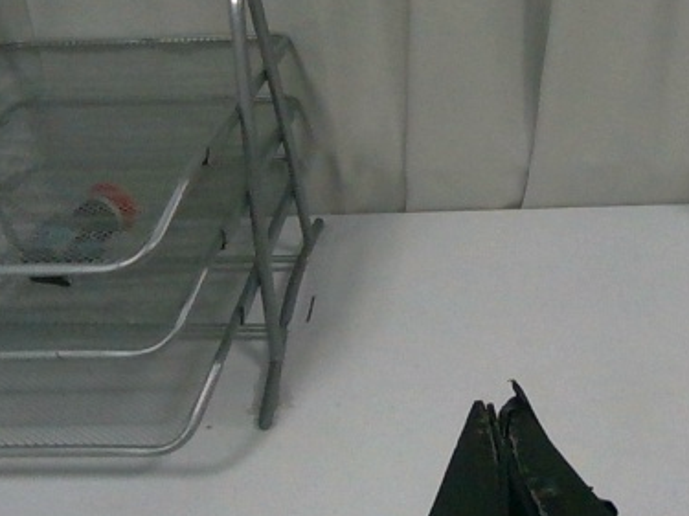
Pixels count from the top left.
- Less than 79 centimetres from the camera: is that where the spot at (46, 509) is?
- Yes.
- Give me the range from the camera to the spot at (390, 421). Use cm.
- 48.5 centimetres.
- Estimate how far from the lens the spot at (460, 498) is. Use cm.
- 7.7 centimetres.
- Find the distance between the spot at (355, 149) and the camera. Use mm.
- 681 millimetres.
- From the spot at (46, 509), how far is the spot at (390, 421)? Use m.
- 0.214 metres.
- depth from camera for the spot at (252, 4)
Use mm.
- 487 millimetres.
